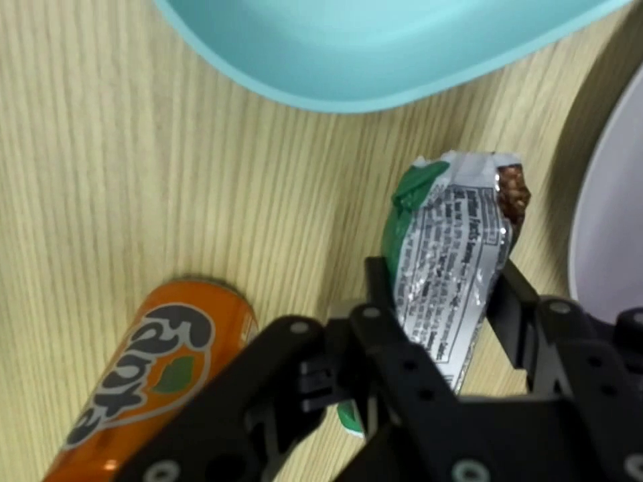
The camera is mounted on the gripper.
Between pixel (345, 264) and pixel (236, 106), the greater distance from the camera belongs to pixel (345, 264).
The distance of pixel (239, 71) from pixel (345, 264) is about 10.0 centimetres.
Along the camera's viewing axis, the snack bar at (458, 214) is 14.7 centimetres out.
Judging by eye, pixel (418, 349) is 10.3 centimetres from the camera.
Seen from the camera, pixel (231, 169) lies at a depth of 20.4 centimetres.
